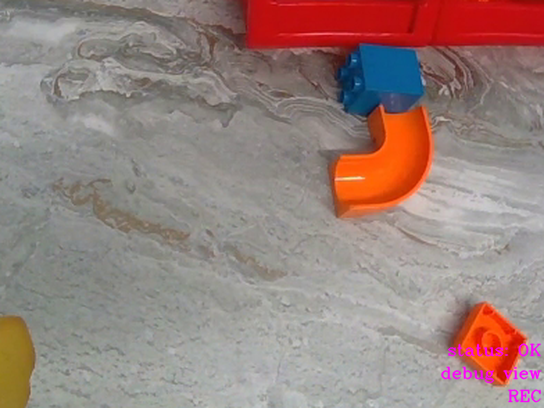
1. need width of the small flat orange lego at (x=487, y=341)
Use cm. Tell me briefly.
Roughly 3.6 centimeters.
